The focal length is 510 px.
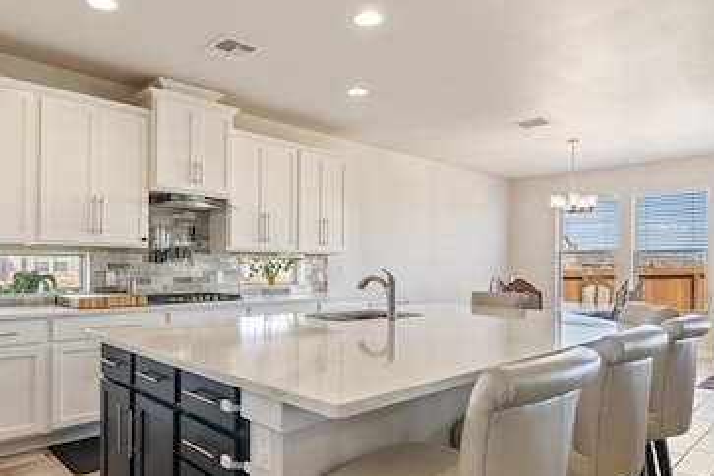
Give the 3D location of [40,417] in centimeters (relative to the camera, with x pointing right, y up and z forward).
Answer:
(-194, -110, 285)

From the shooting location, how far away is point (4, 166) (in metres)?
3.01

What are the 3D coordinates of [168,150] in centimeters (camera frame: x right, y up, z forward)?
(-145, 66, 380)

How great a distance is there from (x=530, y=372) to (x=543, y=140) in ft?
18.1

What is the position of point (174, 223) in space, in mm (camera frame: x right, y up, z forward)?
(-1589, 119, 4254)

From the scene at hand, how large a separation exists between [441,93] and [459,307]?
6.06ft

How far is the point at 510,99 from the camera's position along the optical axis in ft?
15.3

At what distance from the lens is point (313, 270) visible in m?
5.58

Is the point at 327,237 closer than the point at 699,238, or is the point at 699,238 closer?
the point at 327,237

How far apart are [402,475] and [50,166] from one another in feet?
10.0

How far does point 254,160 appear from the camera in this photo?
4550 millimetres

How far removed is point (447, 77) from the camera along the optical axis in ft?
13.4

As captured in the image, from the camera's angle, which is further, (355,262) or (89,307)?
(355,262)

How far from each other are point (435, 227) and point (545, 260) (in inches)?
94.2

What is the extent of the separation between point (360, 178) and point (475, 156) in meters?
1.74

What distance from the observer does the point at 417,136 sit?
586 centimetres

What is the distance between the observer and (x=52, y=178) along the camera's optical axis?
321 centimetres

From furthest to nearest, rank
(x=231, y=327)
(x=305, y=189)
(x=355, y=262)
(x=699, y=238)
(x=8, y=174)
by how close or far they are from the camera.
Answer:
1. (x=699, y=238)
2. (x=355, y=262)
3. (x=305, y=189)
4. (x=8, y=174)
5. (x=231, y=327)

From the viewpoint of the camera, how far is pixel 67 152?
3301 millimetres

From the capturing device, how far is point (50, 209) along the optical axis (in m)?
3.20

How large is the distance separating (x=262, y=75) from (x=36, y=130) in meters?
1.64

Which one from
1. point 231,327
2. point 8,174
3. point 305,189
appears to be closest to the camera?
point 231,327

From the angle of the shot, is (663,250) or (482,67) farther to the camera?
(663,250)
